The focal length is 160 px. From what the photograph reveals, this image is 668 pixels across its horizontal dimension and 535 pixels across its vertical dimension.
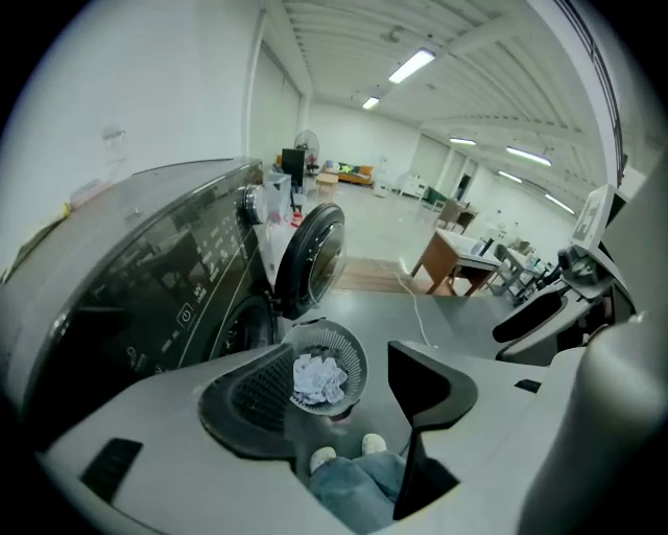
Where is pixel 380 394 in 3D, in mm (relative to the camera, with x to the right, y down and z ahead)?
(215, 647, 662)

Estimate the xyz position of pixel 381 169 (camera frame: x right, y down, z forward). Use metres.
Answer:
(1.495, -3.347, 4.864)

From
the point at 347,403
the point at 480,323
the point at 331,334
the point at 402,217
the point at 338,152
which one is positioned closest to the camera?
the point at 347,403

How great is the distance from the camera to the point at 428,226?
3.42 meters

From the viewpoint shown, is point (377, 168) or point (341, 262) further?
point (377, 168)

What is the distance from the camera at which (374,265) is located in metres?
1.69

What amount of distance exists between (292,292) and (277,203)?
4.025 feet

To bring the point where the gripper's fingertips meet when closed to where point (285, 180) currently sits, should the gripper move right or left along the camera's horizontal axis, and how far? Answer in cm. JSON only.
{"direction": "left", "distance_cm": 54.2}

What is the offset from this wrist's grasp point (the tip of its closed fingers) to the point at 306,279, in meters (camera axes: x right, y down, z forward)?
(-0.103, -0.015, 0.358)

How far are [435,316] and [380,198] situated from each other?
4.12 metres

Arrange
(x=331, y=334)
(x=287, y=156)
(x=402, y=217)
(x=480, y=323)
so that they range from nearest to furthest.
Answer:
(x=331, y=334) → (x=480, y=323) → (x=287, y=156) → (x=402, y=217)

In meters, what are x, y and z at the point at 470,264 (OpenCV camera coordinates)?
(1.047, -0.016, 1.044)

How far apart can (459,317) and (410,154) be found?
5653 millimetres

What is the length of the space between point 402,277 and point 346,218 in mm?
1711

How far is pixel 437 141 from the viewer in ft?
13.52

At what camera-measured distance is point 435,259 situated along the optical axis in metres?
1.25

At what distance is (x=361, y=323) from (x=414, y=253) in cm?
182.8

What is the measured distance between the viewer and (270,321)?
0.47m

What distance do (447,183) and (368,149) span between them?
10.784 ft

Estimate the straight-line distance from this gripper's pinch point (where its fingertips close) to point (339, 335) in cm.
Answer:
61.5

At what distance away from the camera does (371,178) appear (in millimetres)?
5007

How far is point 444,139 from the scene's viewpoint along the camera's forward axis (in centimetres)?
391.8

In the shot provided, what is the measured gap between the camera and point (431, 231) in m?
3.23

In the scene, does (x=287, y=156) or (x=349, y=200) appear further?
(x=349, y=200)

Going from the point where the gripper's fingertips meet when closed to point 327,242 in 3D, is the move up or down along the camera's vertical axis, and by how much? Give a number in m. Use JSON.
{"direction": "up", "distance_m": 0.131}

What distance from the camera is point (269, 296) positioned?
1.400 feet

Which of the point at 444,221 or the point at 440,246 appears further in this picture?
the point at 444,221
